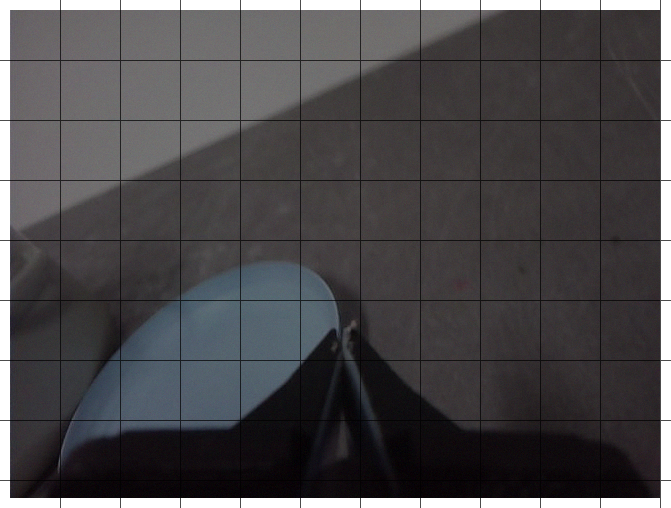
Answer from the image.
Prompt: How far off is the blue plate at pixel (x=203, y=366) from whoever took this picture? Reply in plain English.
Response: The camera's distance to the blue plate at pixel (x=203, y=366) comes out to 33.6 centimeters.

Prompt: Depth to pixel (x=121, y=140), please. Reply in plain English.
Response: Pixel (x=121, y=140) is at a depth of 80.8 centimeters.

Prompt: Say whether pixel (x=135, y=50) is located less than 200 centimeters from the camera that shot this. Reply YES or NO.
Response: YES

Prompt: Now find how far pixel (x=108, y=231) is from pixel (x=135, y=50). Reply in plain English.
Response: The 3D distance between pixel (x=135, y=50) and pixel (x=108, y=231) comes to 28.8 centimeters.

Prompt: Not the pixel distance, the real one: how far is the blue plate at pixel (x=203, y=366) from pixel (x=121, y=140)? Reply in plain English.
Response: The blue plate at pixel (x=203, y=366) and pixel (x=121, y=140) are 62.0 centimeters apart.

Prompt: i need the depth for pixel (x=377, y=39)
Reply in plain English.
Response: From the lens, pixel (x=377, y=39) is about 70.4 centimeters away.

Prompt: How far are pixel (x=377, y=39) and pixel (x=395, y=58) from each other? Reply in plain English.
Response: The direct distance between pixel (x=377, y=39) and pixel (x=395, y=58) works out to 3.9 centimeters.

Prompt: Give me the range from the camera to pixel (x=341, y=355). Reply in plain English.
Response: From the viewpoint of this photo, pixel (x=341, y=355) is 11.0 centimeters away.

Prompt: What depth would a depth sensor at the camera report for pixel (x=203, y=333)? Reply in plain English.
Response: In camera coordinates, pixel (x=203, y=333) has a depth of 36.5 centimeters.

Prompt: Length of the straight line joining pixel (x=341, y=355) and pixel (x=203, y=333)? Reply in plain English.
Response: The distance of pixel (x=341, y=355) from pixel (x=203, y=333) is about 28.1 centimeters.

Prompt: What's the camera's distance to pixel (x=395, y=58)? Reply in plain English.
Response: Pixel (x=395, y=58) has a depth from the camera of 70.5 centimeters.

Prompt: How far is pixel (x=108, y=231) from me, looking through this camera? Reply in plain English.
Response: The distance between the lens and pixel (x=108, y=231) is 67.2 centimeters.

